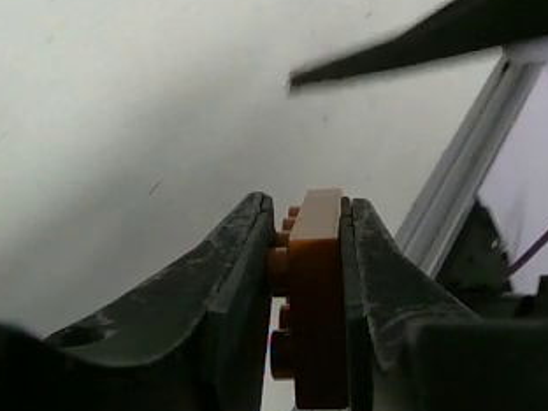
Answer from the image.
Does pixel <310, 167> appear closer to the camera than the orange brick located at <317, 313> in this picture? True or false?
False

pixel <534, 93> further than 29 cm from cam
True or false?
True

